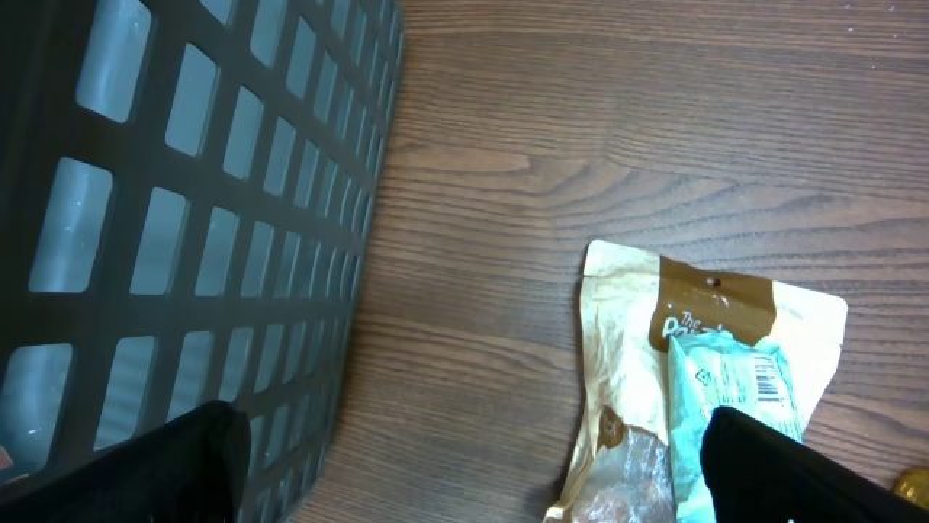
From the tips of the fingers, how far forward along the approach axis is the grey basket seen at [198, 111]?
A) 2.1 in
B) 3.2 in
A
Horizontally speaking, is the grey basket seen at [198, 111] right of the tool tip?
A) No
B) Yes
A
